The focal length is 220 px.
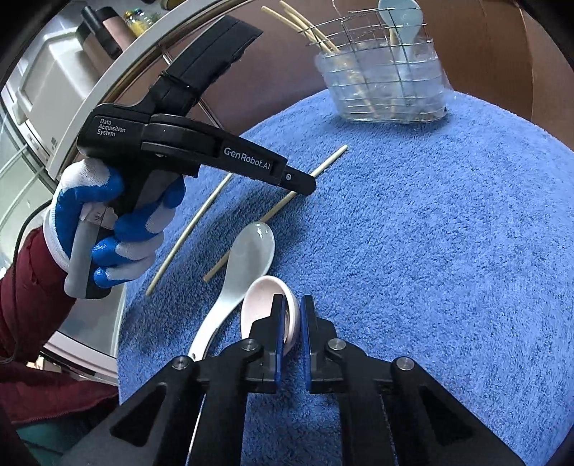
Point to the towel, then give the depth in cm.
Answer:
(431, 251), 11.4 cm

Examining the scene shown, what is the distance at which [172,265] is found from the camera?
0.226 metres

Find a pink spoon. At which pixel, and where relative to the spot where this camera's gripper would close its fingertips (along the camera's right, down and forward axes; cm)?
[258, 298], offset (-2.3, -0.2, 0.9)

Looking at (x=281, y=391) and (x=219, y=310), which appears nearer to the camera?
(x=281, y=391)

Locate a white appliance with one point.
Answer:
(47, 93)

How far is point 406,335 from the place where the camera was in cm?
9.5

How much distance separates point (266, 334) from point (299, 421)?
5.7 centimetres

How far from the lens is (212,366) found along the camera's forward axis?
0.068 meters

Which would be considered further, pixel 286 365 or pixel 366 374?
pixel 286 365

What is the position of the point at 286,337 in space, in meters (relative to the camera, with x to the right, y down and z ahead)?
(-0.003, 0.048, 0.107)

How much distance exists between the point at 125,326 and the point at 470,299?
339 millimetres

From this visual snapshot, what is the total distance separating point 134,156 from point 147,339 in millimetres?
189

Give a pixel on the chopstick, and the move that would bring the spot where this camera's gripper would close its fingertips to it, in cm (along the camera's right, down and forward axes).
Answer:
(330, 160), offset (3.6, -11.8, 7.2)

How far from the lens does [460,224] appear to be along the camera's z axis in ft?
0.368

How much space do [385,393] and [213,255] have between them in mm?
180

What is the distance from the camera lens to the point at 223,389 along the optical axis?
2.14 inches

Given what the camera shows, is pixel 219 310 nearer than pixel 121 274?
No

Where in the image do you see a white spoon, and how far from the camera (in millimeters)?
(248, 255), 162 millimeters

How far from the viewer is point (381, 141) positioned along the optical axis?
0.193 meters

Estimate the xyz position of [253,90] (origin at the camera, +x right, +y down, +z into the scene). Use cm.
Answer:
(-8.0, -31.8, 37.3)

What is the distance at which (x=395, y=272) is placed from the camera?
0.118 metres

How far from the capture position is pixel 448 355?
0.257 feet
